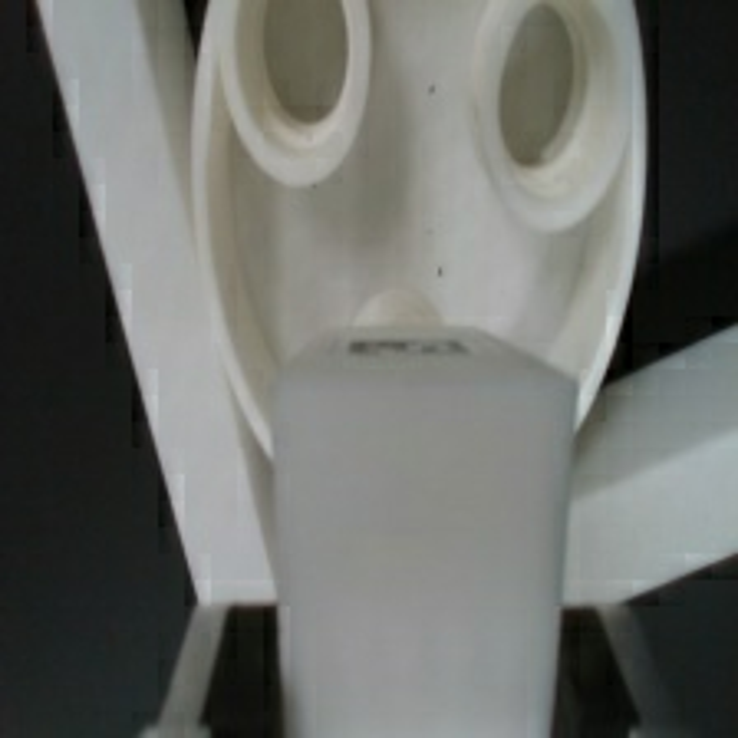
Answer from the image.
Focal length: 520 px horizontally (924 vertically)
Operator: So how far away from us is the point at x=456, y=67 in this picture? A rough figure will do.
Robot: Roughly 13 centimetres from the viewpoint.
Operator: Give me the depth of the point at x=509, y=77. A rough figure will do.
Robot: Roughly 13 centimetres from the viewpoint.
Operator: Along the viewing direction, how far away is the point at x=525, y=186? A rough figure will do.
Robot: Maybe 12 centimetres.
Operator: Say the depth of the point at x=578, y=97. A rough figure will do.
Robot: Its depth is about 13 centimetres.
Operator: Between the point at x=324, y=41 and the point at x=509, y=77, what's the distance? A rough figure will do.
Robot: Roughly 5 centimetres in a straight line.
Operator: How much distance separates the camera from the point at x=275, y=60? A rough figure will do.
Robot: 13 centimetres.
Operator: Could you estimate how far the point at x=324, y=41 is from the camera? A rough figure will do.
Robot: It's about 13 centimetres away.
